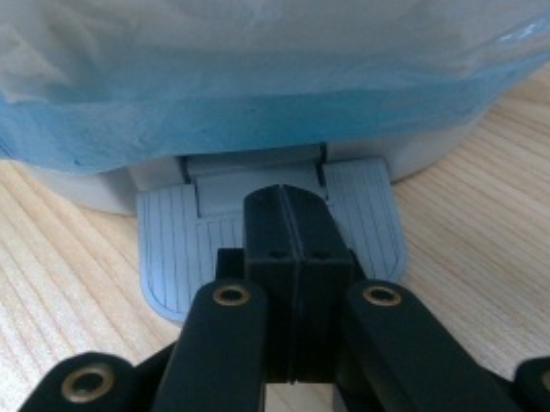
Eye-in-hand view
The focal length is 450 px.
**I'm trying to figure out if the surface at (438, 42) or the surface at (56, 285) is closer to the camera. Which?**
The surface at (438, 42) is closest.

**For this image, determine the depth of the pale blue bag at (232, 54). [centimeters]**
Depth: 7.4 centimetres.

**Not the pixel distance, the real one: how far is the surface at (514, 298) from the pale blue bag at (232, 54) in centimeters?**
Approximately 9.4 centimetres.

